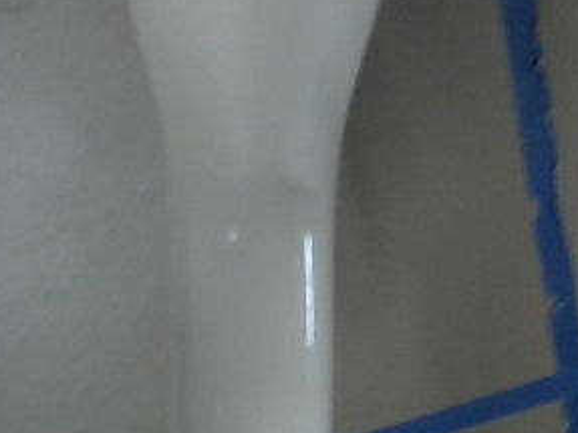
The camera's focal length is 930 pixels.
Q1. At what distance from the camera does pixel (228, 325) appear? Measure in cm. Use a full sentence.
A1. Looking through the camera, pixel (228, 325) is about 13.2 cm away.

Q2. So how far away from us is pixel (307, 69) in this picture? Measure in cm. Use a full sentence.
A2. From the viewpoint of this photo, pixel (307, 69) is 12.9 cm away.

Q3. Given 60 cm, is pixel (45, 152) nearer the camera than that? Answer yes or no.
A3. Yes.

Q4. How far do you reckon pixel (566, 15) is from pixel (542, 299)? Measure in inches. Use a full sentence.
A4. The straight-line distance between pixel (566, 15) and pixel (542, 299) is 3.4 in.

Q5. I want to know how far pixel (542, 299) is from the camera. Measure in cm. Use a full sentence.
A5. The camera sees pixel (542, 299) at a depth of 29.7 cm.

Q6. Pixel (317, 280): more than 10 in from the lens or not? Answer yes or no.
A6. No.

